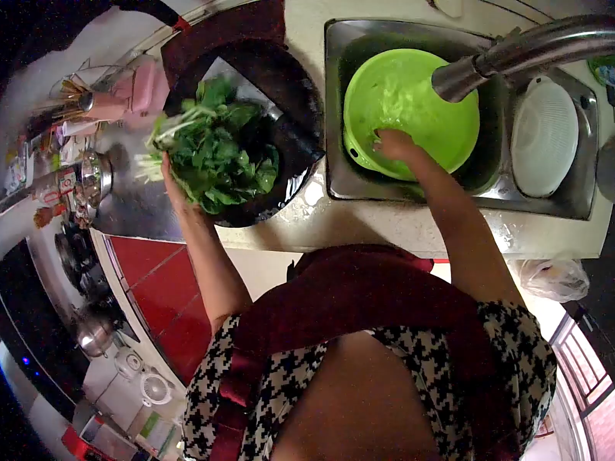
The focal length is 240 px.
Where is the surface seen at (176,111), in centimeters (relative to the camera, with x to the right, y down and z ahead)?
(-26.8, -23.2, 37.1)

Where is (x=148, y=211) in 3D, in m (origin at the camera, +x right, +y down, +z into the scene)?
(-0.477, -0.057, 0.585)

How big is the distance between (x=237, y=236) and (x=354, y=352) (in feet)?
1.375

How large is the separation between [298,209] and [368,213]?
5.43 inches

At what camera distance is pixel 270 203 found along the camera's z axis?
1.417ft

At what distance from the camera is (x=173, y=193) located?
0.349 meters

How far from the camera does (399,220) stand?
43.1 cm

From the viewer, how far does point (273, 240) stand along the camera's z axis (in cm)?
51.7

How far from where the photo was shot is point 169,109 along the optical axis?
0.388 metres

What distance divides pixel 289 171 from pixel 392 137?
236mm

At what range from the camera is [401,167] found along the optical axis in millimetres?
481

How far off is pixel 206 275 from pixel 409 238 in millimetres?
380

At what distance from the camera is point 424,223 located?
1.380 ft

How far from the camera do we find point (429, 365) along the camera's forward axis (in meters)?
0.141

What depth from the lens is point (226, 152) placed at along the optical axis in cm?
31.3

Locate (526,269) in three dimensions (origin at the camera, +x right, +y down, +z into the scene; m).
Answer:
(0.573, 0.104, 0.413)

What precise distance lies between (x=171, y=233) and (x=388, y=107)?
2.177 ft
